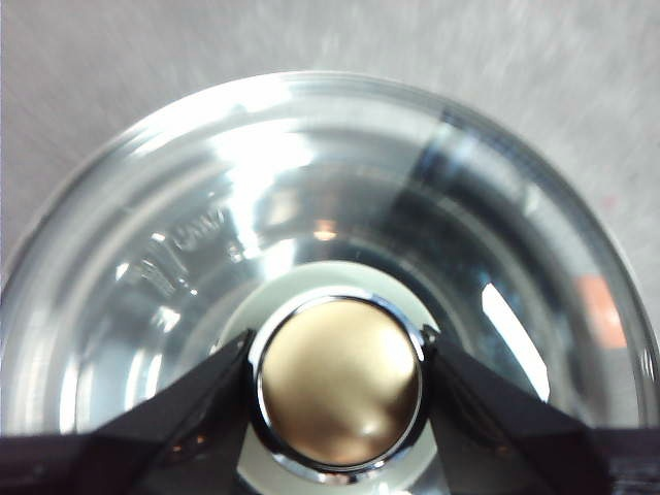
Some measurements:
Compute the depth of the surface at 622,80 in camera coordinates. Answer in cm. 43.6cm from the camera.
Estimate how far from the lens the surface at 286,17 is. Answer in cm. 43.4cm.
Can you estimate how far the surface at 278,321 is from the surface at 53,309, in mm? Roughly 113mm in a straight line.
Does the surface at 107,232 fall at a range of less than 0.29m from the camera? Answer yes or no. yes
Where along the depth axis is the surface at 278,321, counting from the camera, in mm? It's about 108mm away.
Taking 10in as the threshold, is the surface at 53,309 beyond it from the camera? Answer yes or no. no
